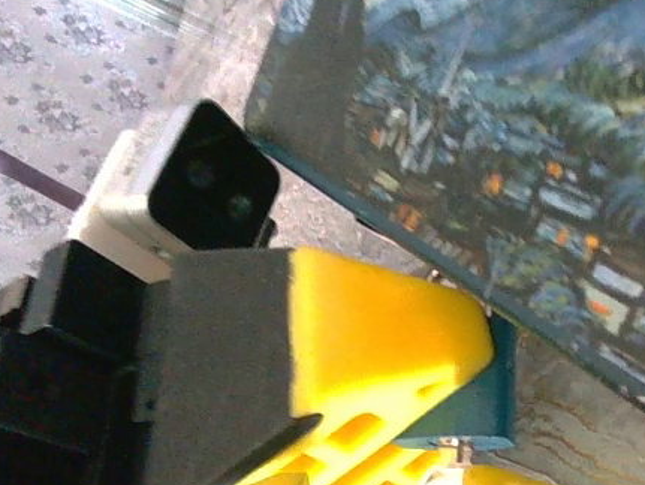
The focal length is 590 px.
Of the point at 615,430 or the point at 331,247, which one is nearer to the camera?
the point at 615,430

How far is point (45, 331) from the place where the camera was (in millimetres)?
119

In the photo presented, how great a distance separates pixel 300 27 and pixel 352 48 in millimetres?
22

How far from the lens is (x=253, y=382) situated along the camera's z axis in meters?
0.095

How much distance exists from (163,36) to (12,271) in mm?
339

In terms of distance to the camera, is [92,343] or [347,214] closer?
[92,343]

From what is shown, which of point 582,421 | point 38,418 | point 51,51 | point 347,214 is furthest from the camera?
point 51,51

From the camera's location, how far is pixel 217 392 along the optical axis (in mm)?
99

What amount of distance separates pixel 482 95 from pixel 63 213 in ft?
2.214

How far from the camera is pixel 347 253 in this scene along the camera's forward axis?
0.252m

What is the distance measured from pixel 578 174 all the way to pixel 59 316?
10.1cm

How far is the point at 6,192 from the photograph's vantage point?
0.657 meters

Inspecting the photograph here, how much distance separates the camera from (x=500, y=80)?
81mm

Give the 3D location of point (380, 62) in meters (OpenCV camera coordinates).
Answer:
(0.011, -0.032, 0.106)

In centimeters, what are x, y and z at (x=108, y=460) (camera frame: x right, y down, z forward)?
(-3.9, 4.0, 10.9)

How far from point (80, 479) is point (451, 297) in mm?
75

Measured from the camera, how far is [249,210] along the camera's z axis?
15.7 centimetres

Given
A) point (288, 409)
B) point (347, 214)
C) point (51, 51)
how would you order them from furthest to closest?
point (51, 51)
point (347, 214)
point (288, 409)

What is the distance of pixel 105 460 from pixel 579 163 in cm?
9.5

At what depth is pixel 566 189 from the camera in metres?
0.069

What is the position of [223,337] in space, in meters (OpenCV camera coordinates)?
(-0.017, 0.017, 0.105)

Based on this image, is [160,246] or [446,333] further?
[160,246]

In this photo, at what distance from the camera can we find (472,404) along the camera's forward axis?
0.102 meters
